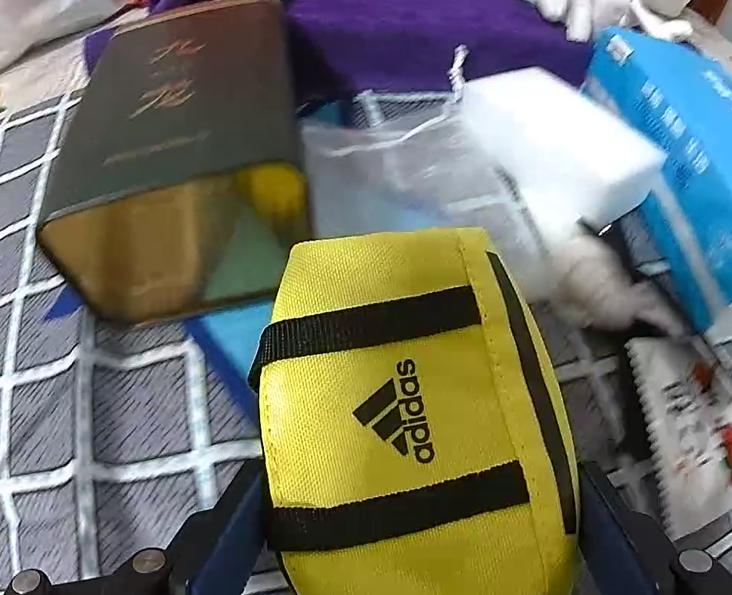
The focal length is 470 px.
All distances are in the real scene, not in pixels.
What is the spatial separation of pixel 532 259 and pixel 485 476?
0.326ft

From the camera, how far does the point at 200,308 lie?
0.156m

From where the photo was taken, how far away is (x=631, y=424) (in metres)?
0.131

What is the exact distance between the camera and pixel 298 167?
114mm

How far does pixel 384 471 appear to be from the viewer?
0.098 m

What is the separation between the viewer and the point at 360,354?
0.369ft

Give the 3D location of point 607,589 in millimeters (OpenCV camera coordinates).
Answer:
(47, 58, 70)

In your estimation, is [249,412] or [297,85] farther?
[297,85]

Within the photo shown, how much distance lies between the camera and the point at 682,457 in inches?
4.51

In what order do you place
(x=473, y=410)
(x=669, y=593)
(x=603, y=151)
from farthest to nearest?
(x=603, y=151)
(x=473, y=410)
(x=669, y=593)

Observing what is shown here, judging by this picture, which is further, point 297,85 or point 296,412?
point 297,85

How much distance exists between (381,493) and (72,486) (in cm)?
9.6

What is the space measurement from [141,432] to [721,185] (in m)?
0.216

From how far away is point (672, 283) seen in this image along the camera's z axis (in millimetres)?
167

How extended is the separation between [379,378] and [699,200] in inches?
5.57

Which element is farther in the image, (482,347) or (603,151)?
(603,151)

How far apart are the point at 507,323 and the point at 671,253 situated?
111mm

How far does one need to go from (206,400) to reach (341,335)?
0.054 metres

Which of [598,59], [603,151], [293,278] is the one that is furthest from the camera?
[598,59]

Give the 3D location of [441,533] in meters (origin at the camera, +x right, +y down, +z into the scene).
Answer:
(0.015, 0.050, 0.089)

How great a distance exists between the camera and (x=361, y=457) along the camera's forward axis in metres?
0.100

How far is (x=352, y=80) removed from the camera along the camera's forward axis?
0.213 meters

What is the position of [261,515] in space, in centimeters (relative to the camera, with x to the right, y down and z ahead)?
(-2.5, 5.0, 9.7)
